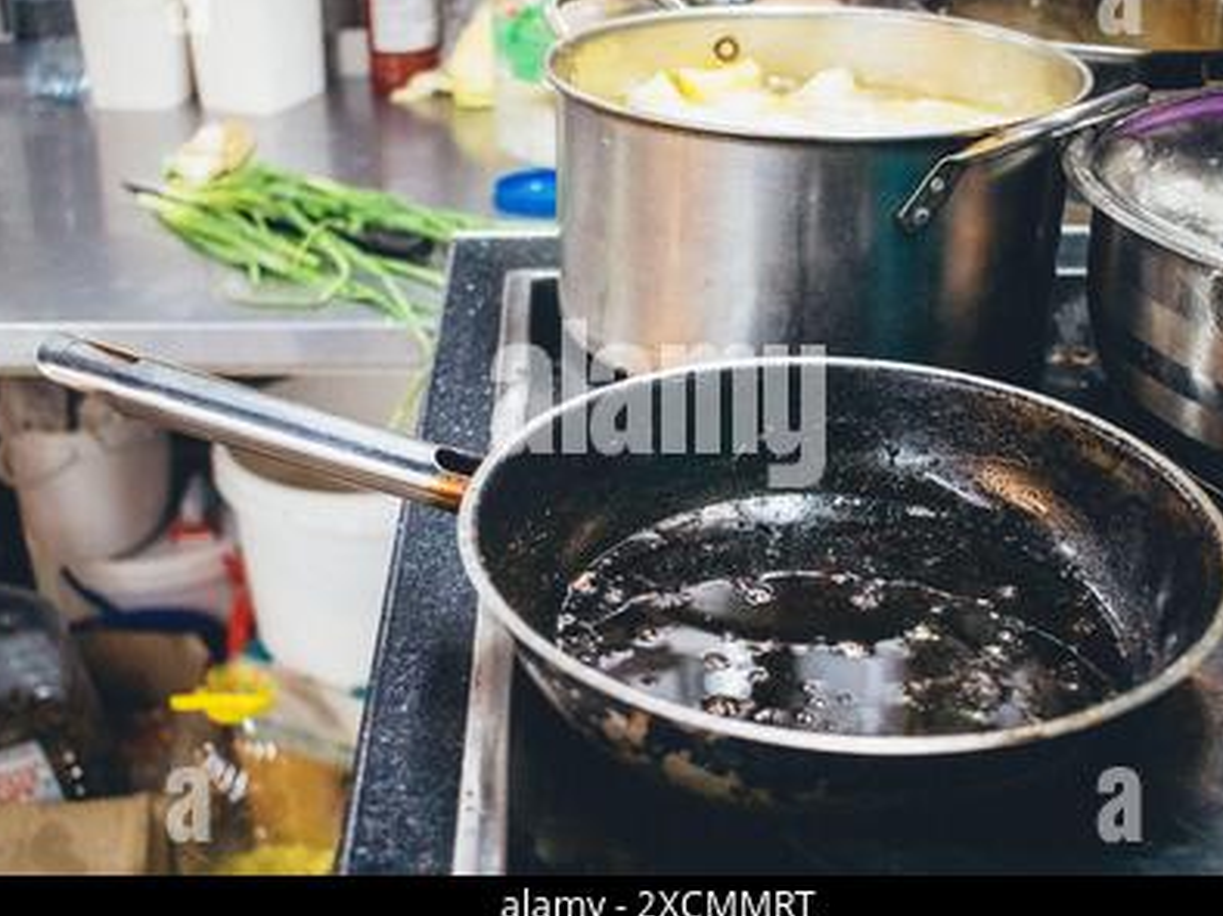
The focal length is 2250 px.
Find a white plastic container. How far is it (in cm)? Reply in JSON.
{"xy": [315, 541], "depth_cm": 164.4}
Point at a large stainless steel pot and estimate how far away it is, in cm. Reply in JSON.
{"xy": [811, 194], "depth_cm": 100.9}
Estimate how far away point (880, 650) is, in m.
0.915
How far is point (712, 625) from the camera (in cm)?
92.4
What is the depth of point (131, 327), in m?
1.394
